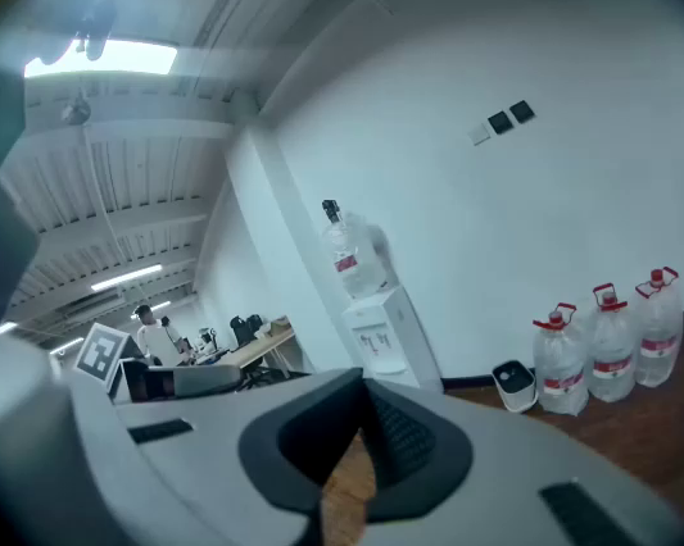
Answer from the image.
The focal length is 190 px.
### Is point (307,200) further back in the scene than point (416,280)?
Yes.

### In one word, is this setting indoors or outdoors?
Indoors

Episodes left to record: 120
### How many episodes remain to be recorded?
There are 120 episodes left to record.

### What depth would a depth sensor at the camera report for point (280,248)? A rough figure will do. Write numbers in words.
One hundred forty-two centimetres.

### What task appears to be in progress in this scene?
No specific task is evident, as the gripper does not appear to be holding anything.

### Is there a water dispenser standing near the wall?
Yes, there is.

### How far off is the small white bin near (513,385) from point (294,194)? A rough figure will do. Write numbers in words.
One hundred ninety-five centimetres.

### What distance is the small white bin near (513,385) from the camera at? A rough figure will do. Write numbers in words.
Seventy-six centimetres.

